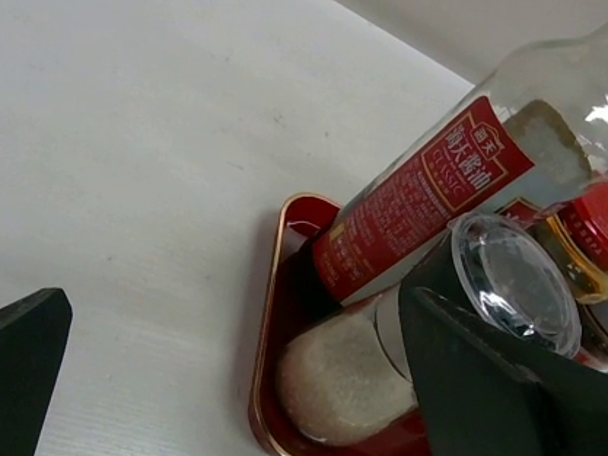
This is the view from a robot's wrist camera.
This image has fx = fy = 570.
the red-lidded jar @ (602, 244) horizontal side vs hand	right
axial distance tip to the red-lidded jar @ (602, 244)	7.8cm
